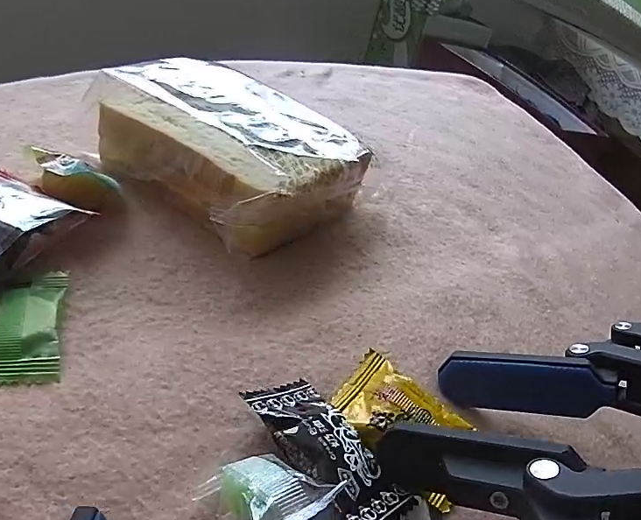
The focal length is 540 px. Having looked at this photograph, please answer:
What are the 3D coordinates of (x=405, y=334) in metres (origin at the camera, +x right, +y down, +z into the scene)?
(0.030, 0.026, 0.190)

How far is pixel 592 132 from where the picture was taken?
829 mm

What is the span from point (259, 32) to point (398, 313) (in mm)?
764

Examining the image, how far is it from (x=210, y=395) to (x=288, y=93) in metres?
0.244

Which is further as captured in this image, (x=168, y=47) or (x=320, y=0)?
(x=320, y=0)

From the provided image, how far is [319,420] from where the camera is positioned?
0.138 metres

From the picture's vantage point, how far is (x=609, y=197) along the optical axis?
0.384 metres

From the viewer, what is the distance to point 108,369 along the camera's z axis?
14.5cm

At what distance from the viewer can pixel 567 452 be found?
11.0 centimetres

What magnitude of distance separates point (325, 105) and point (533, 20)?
42.58 inches

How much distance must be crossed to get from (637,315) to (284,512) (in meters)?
0.241

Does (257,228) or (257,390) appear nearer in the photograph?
(257,390)

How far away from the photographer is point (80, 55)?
68.6 cm

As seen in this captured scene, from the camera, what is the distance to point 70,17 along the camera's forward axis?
2.107ft

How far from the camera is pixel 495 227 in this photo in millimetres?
278

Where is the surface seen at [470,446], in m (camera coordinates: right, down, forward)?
(0.038, 0.043, 0.122)

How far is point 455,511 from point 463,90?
406mm

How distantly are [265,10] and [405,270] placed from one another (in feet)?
2.402

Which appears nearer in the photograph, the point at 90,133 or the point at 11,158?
the point at 11,158

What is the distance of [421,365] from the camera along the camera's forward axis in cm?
18.1

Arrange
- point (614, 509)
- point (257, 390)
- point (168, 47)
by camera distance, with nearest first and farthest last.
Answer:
point (614, 509), point (257, 390), point (168, 47)

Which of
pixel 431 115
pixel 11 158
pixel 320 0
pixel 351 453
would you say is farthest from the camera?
pixel 320 0

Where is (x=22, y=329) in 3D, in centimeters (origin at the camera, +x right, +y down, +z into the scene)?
(-8.8, 1.8, 14.2)
